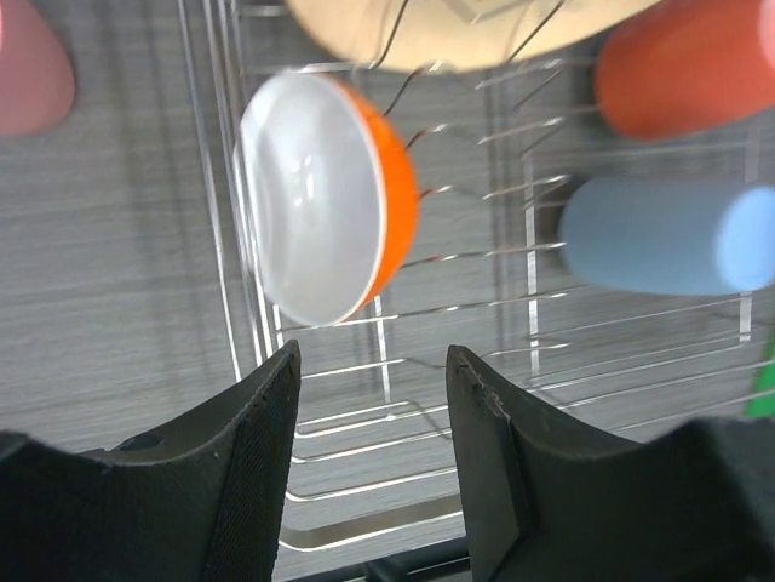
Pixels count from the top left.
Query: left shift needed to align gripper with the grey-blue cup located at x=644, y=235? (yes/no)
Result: No
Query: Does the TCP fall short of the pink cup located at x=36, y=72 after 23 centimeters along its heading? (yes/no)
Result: No
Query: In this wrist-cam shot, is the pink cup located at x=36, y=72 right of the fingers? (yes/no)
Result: No
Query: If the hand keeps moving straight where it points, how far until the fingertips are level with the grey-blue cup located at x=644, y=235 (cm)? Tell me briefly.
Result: Roughly 10.5 centimeters.
